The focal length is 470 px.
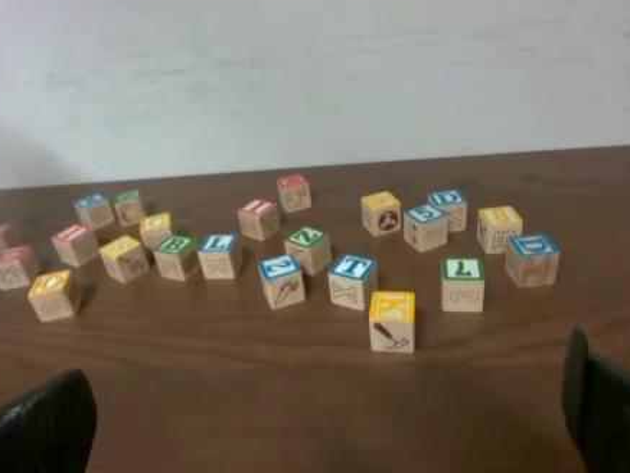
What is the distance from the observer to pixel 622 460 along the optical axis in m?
0.08

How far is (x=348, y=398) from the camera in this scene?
0.30 m

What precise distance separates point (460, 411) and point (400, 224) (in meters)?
0.21

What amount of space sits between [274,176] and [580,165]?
0.37 m

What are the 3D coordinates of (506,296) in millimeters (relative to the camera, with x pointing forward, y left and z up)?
(360, -148, -46)

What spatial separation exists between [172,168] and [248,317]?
34.8cm

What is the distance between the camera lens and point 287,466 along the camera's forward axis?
0.26 meters

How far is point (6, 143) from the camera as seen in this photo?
657mm

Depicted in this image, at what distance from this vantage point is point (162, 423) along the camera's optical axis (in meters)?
0.30

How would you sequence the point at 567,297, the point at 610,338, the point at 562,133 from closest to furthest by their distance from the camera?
the point at 610,338, the point at 567,297, the point at 562,133

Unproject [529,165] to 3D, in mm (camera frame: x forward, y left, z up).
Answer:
(550, -255, 85)

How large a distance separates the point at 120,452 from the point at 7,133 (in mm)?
551

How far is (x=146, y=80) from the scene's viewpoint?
588 mm

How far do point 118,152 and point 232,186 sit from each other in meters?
0.18

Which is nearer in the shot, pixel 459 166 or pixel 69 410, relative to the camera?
pixel 69 410

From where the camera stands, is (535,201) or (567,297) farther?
(535,201)

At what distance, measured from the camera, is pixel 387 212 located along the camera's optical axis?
448mm

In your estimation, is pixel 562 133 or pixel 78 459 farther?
pixel 562 133

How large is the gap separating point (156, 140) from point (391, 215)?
356 mm

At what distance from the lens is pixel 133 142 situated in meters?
0.64

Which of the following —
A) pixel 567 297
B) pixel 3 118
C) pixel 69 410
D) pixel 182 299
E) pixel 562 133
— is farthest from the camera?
pixel 3 118

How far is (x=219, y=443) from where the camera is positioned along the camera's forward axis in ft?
0.92

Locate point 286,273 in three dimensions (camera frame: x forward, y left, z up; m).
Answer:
(0.371, 0.023, -0.029)
